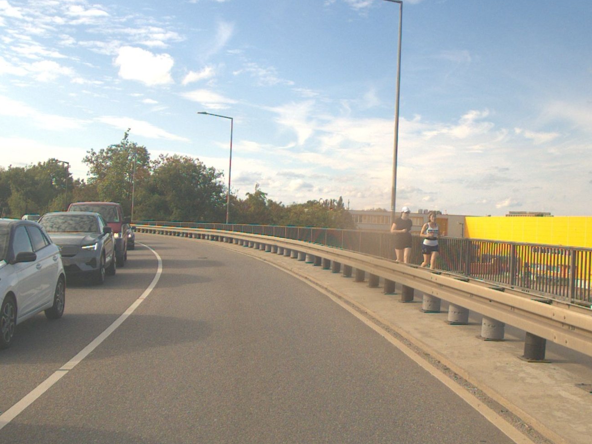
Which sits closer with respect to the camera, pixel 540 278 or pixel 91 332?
pixel 91 332

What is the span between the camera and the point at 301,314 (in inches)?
459

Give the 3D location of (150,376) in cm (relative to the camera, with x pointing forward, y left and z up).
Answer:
(715, 142, -143)

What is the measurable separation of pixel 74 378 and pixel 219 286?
9.25 meters

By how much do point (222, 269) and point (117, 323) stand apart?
10.8 m

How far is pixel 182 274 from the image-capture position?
65.3 feet

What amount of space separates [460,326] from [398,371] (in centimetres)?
269

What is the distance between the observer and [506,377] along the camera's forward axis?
6837 mm

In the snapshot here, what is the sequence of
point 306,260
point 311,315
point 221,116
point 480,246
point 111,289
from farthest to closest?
point 221,116
point 306,260
point 480,246
point 111,289
point 311,315

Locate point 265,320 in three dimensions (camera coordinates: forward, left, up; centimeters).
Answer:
(1104, 46, -141)

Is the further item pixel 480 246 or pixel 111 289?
pixel 480 246

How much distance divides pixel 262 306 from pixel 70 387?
625 centimetres

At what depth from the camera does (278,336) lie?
373 inches

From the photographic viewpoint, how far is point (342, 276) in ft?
59.5

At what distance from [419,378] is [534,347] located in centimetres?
134

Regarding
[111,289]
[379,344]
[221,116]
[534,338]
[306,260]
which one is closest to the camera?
[534,338]

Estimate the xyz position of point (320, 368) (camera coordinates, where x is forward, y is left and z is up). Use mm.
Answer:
(7610, -250, -1443)

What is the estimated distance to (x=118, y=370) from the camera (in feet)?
24.2

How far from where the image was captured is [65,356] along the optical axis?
8.09m

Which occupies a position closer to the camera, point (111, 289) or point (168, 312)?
point (168, 312)

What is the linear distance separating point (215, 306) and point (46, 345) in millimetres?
4086

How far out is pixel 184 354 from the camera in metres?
8.32

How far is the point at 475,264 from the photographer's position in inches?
673
